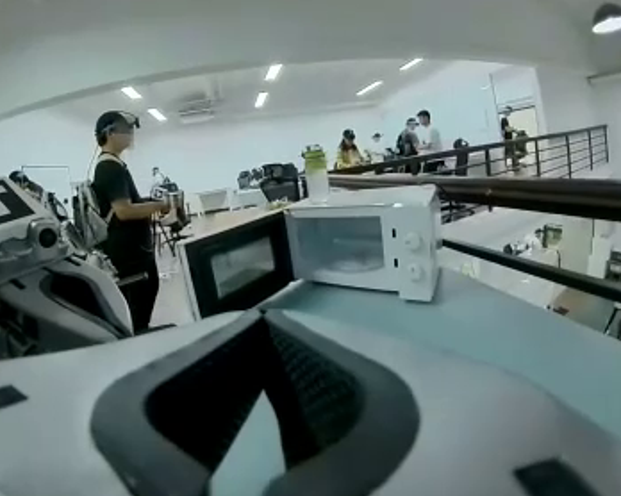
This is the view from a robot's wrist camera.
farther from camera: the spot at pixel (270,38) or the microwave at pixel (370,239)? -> the spot at pixel (270,38)
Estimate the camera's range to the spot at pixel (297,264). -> 904 mm
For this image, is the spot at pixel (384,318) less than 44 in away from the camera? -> yes
